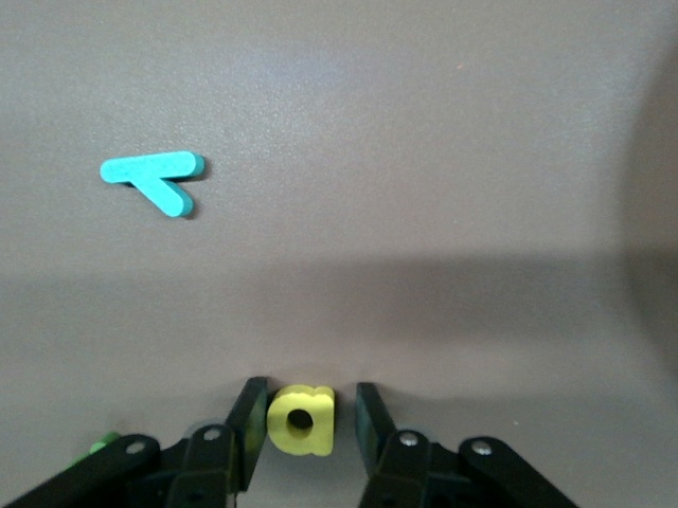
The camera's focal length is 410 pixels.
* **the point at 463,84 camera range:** 14.0 centimetres.
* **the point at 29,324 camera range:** 16.1 centimetres.
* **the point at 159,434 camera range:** 16.2 centimetres.
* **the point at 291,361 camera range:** 15.5 centimetres.
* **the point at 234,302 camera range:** 15.4 centimetres.
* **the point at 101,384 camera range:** 16.1 centimetres.
